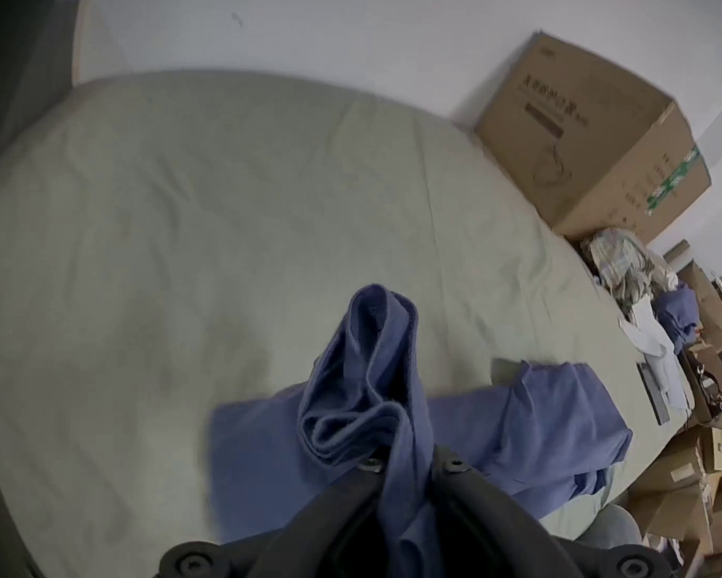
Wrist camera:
Kindly provide the distance between point x=520, y=137 and point x=562, y=376. (Unit: centimetres) No need to be exact.
81
Is point x=562, y=376 more distant from the camera than 60 cm?
no
Estimate the depth separation of point x=633, y=270 relative to point x=182, y=405. (Unit: centimetres) No need to be exact.
35
